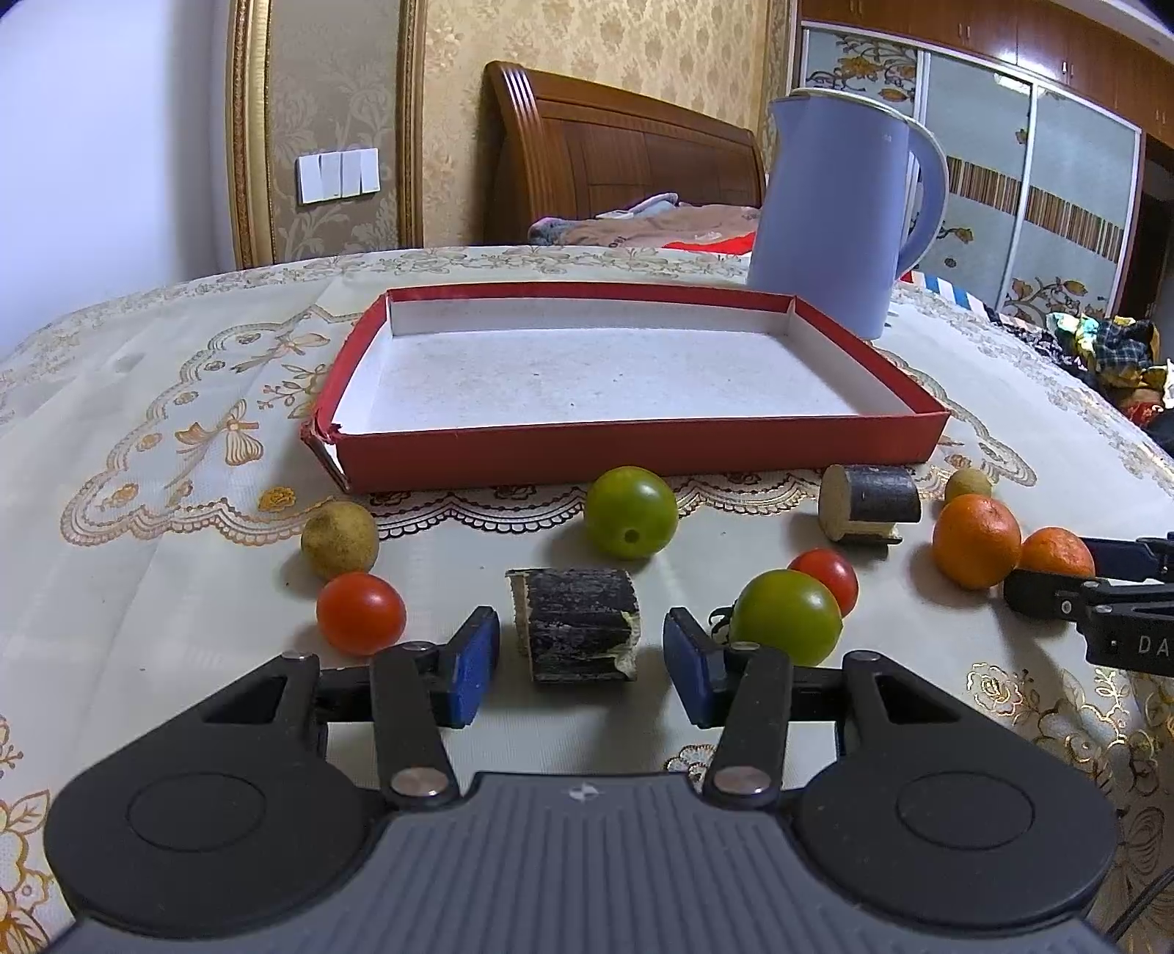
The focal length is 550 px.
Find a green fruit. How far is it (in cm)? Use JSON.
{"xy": [629, 511], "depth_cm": 19.2}
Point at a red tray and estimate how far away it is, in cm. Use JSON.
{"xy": [519, 382], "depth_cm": 31.6}
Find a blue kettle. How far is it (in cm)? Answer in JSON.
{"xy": [829, 236], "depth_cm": 42.5}
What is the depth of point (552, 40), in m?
1.118
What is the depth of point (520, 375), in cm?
32.3
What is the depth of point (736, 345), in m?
0.388
